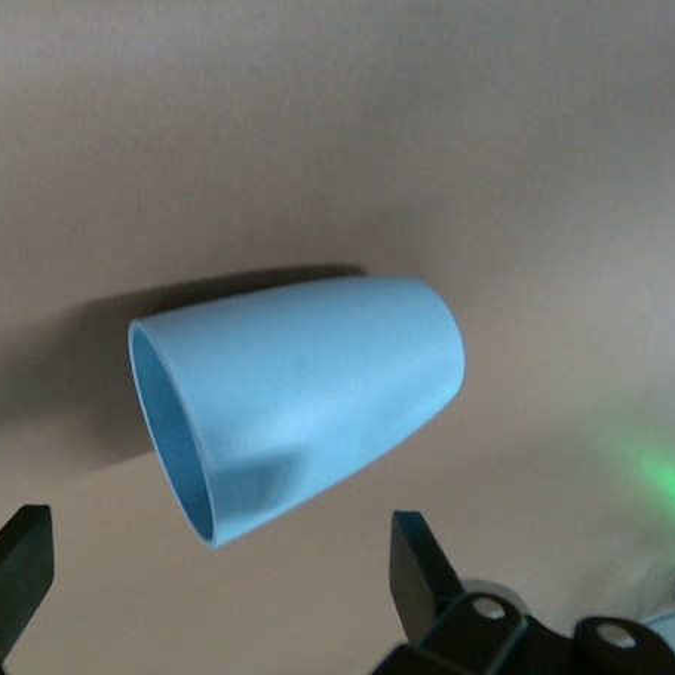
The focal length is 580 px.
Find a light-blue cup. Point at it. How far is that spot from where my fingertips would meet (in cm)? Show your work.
Where the fingertips would meet: at (222, 542), depth: about 16.4 cm
Light-blue cup: at (275, 392), depth: about 17.0 cm
Ahead = object depth - fingertip depth = 17.0 - 16.4 = 0.6 cm
Right of the fingertips: about 1.5 cm
Down from the fingertips: about -4.3 cm
Total distance = sqrt(ahead^2 + right^2 + down^2) = sqrt(0.6^2 + 1.5^2 + (-4.3)^2) = 4.6 cm
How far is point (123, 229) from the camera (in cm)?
18.8
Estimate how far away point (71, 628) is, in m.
0.293
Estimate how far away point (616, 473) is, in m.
0.449
